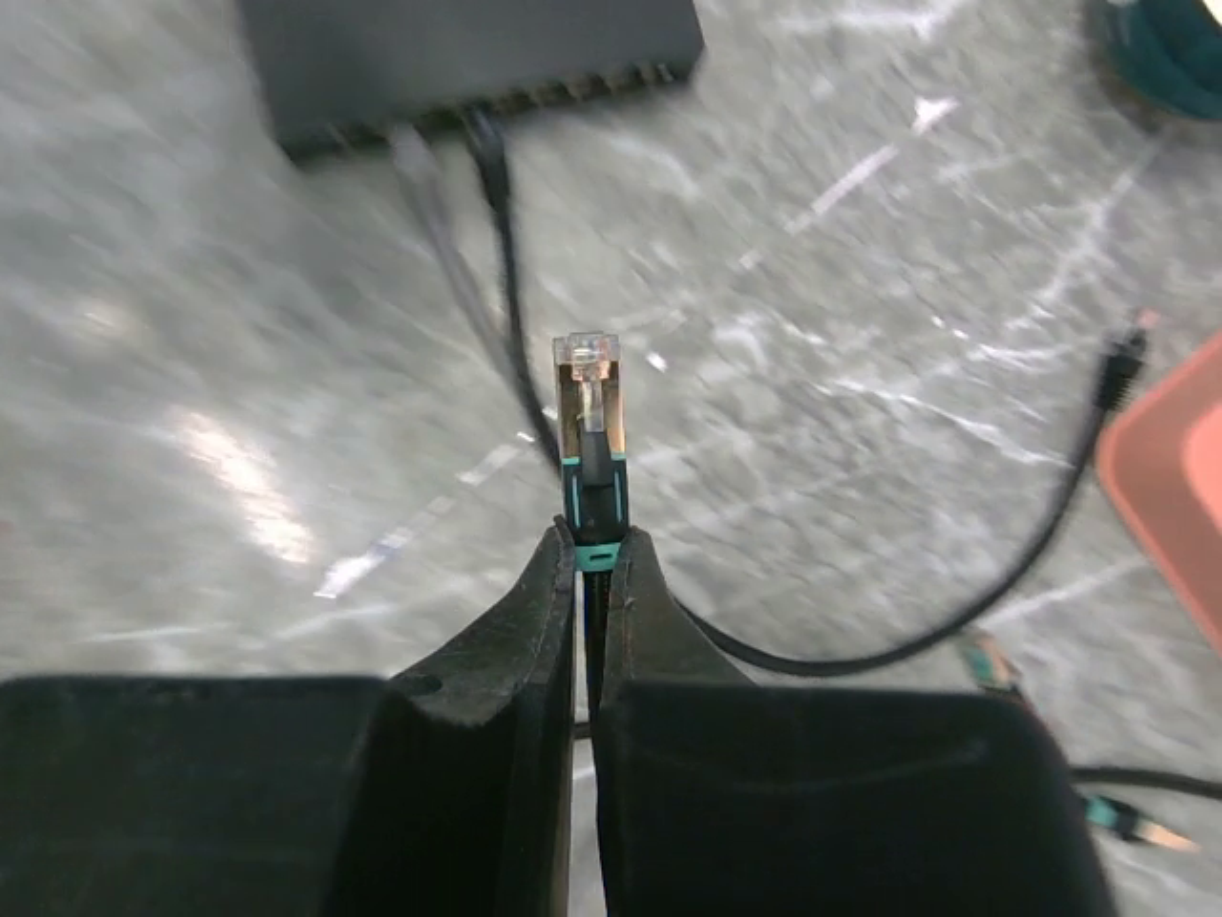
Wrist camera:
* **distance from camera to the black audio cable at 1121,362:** 305 millimetres
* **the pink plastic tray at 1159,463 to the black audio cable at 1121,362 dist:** 43 millimetres
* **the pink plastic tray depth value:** 295 millimetres
